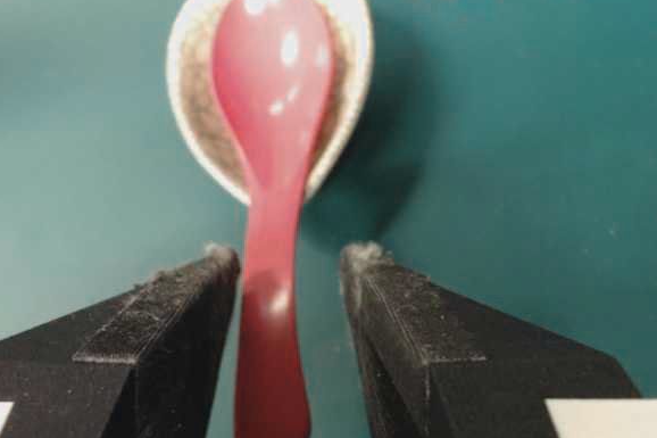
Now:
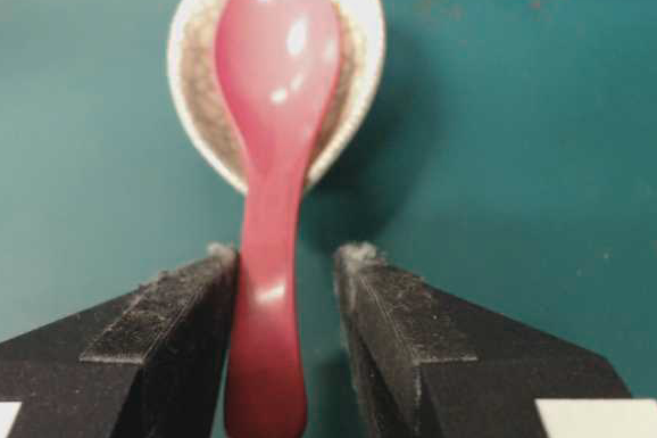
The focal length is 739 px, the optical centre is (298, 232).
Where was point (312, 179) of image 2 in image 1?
[311, 187]
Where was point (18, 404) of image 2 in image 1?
on the gripper
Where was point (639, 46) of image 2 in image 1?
[634, 8]
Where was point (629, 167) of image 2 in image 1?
[629, 135]
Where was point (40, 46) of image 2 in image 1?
[52, 70]
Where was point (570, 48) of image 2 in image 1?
[564, 18]
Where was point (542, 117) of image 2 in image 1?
[540, 93]
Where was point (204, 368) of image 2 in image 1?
on the gripper
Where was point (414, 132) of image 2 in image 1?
[414, 120]
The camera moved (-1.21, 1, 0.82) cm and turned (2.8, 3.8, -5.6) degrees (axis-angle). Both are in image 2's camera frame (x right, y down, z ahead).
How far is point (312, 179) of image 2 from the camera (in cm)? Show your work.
Same point in image 1: (311, 187)
Lens distortion: small
Corrected for the turn = (311, 187) rotated by (-2.8, -3.8, 5.6) degrees = (265, 222)
Disparity in x = 265 - 312 = -47 px
Pixels from centre = 265 - 298 = -33 px
Depth = (focal length * move right - pixels from centre * move ahead) / disparity = (739 * (-1.21) - (-33) * 0.82) / (-47) = (-894.19 - (-27.06)) / (-47) = -867.13 / (-47) = 18.4 cm
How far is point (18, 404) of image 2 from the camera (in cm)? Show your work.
Same point in image 1: it moves with the camera, so can't triangulate
Depth: about 7.7 cm
